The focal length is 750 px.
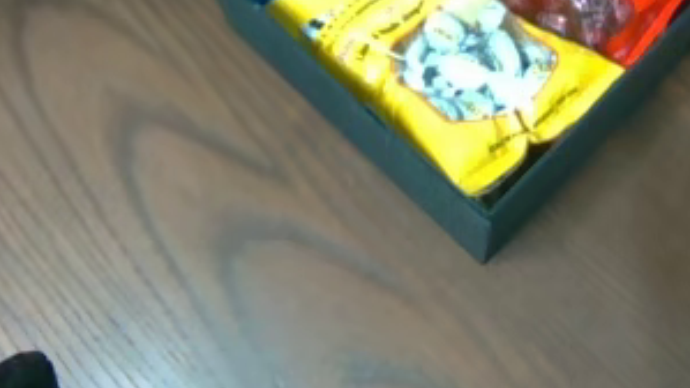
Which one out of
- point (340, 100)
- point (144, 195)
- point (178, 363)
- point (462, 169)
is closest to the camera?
point (462, 169)

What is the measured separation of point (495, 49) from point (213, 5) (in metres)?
0.188

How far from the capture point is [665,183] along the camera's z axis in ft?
1.269

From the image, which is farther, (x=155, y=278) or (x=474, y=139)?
(x=155, y=278)

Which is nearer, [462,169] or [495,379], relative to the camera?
[462,169]

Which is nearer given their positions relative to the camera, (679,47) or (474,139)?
(474,139)

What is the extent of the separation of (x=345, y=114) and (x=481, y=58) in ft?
0.240

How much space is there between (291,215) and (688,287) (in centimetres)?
20.9

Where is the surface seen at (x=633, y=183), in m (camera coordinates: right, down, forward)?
(0.155, -0.005, 0.389)

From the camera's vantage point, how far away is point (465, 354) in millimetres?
374

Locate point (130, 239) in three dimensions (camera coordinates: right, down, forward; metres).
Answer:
(-0.113, 0.023, 0.415)

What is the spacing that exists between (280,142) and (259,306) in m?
0.090

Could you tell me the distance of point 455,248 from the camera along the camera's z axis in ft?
1.281

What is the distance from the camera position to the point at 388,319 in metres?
0.384

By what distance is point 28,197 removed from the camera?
1.410 ft

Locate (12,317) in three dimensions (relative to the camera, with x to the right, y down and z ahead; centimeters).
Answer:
(-17.0, 6.3, 40.9)

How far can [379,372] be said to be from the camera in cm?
37.6

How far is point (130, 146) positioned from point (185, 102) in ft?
0.128

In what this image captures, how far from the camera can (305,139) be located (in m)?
0.420

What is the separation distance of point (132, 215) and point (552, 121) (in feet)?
0.750

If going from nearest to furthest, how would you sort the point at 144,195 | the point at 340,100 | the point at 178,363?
1. the point at 340,100
2. the point at 178,363
3. the point at 144,195

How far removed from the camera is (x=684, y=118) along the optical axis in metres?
0.397

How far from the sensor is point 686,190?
38.5cm
